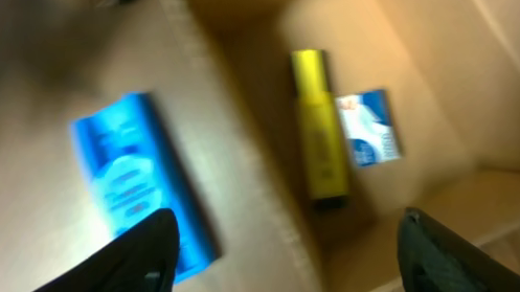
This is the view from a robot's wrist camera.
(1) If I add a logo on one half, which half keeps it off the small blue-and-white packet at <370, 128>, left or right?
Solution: Left.
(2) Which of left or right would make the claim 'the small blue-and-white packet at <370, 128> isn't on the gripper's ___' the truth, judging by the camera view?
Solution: Left.
